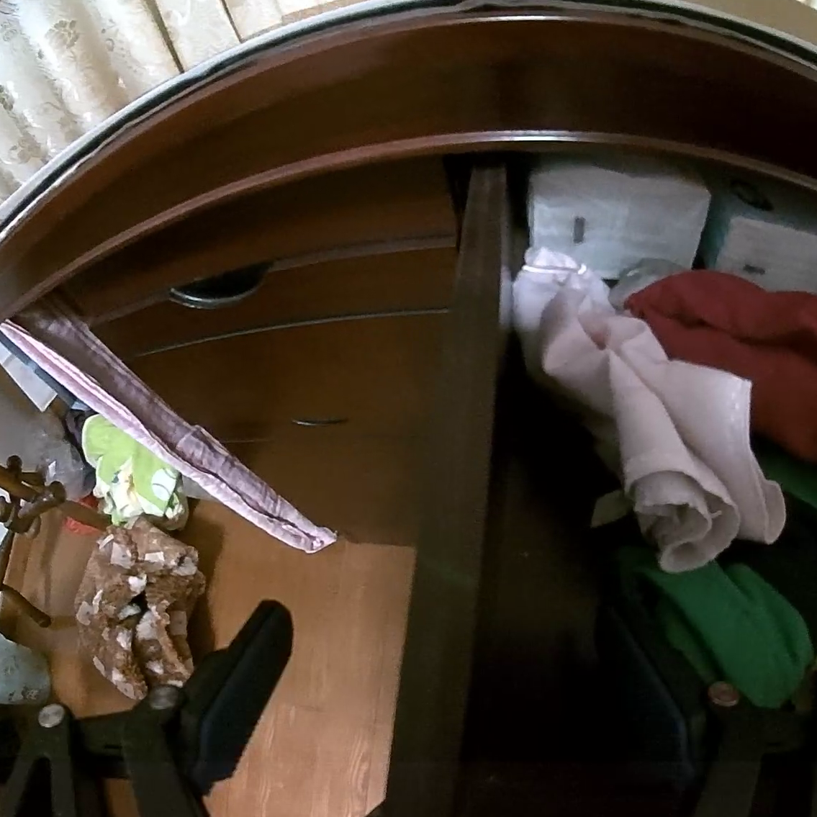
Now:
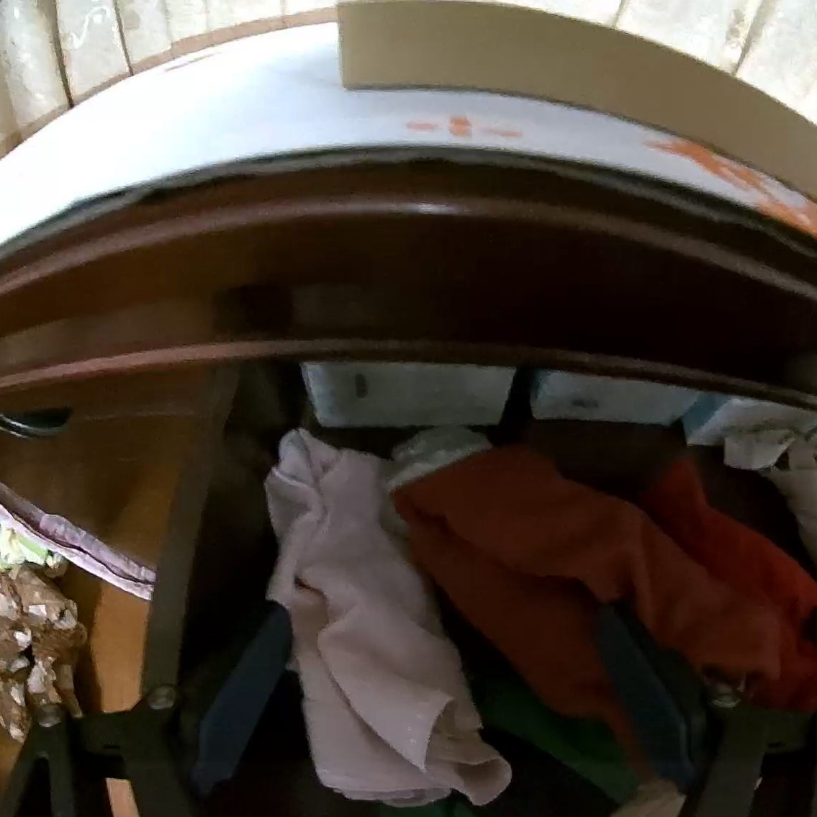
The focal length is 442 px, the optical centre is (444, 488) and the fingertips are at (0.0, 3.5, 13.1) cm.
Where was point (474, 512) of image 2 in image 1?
[706, 292]
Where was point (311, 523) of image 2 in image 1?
[578, 294]
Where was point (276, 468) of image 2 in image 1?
[528, 267]
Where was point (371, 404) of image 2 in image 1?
[586, 251]
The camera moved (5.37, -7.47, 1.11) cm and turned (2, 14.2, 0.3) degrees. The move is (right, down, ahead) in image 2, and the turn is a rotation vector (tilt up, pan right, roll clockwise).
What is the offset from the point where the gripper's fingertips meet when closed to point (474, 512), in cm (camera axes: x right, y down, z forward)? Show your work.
Match in image 1: (706, 292)
Lens distortion: too large to triangulate
Depth by eye ≈ 14.8 cm
Right of the camera = (x − centre x) × depth ÷ focal length = (474 − 444) × 14.8 ÷ 442 = 1.0 cm
Down from the camera = (y − centre y) × depth ÷ focal length = (512 − 488) × 14.8 ÷ 442 = 0.8 cm
Offset = (right, down, depth) − fingertips = (1.0, 0.8, 14.8) − (0.0, 3.5, 13.1) = (1.0, -2.7, 1.7) cm
Is that point where the fingertips would close? no
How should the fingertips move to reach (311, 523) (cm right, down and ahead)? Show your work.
Match in image 1: (578, 294)
Lens distortion: too large to triangulate
Depth by eye ≈ 14.5 cm
Right of the camera = (x − centre x) × depth ÷ focal length = (311 − 444) × 14.5 ÷ 442 = -4.4 cm
Down from the camera = (y − centre y) × depth ÷ focal length = (523 − 488) × 14.5 ÷ 442 = 1.1 cm
Offset = (right, down, depth) − fingertips = (-4.4, 1.1, 14.5) − (0.0, 3.5, 13.1) = (-4.4, -2.4, 1.4) cm
Is that point where the fingertips would close? no
